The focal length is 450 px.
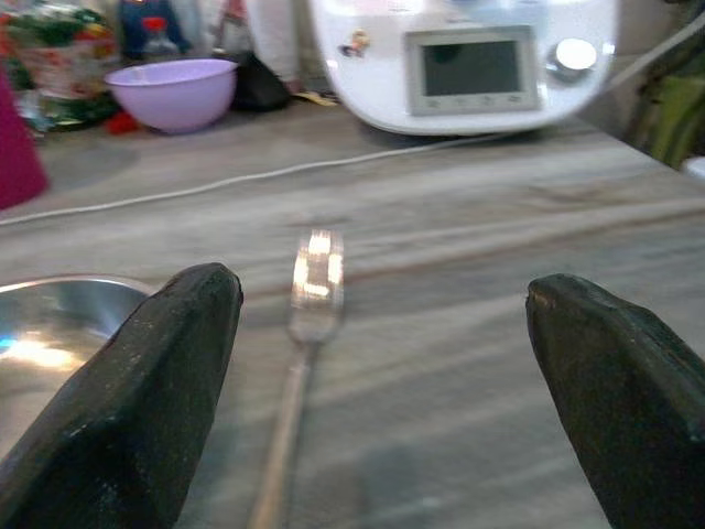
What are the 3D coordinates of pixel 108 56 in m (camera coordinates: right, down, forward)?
(-0.291, -0.239, 0.532)

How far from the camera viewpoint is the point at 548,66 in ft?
1.280

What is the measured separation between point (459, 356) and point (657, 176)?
0.804 feet

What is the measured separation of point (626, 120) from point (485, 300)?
68.1 centimetres

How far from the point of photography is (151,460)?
0.061 metres

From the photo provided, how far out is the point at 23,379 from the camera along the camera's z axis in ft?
0.603

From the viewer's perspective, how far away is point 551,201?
0.306 metres

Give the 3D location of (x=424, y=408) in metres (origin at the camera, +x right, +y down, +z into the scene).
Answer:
(0.027, 0.057, 0.169)

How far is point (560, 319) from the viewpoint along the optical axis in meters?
0.088

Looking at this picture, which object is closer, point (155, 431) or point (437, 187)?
point (155, 431)

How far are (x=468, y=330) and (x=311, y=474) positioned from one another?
0.310ft

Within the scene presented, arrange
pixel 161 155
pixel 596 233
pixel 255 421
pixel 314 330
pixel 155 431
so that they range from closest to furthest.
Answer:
pixel 155 431, pixel 255 421, pixel 314 330, pixel 596 233, pixel 161 155

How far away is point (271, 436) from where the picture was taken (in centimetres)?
16.2

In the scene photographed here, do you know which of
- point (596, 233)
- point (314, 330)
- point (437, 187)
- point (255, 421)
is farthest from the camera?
point (437, 187)

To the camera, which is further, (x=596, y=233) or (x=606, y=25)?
(x=606, y=25)

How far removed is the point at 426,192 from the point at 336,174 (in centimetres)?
8.1

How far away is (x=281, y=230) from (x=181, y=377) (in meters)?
0.230

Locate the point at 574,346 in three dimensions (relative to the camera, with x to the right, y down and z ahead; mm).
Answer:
(41, 16, 83)

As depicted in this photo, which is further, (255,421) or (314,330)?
(314,330)

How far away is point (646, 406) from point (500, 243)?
8.21 inches

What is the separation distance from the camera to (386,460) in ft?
0.501

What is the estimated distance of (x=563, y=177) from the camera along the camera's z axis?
0.339m

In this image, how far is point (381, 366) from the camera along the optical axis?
0.618 feet
